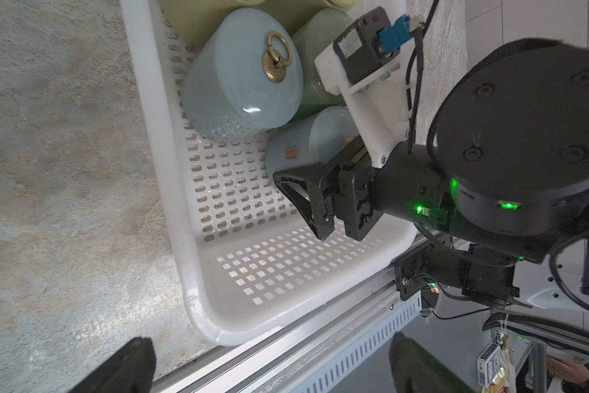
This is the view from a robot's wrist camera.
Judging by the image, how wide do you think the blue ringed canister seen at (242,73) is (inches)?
3.1 in
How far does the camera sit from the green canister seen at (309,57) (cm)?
22.2 cm
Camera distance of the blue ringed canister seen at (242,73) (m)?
0.177 m
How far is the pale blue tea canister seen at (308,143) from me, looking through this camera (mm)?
236 mm
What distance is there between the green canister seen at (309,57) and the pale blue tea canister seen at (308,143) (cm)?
6.8 cm
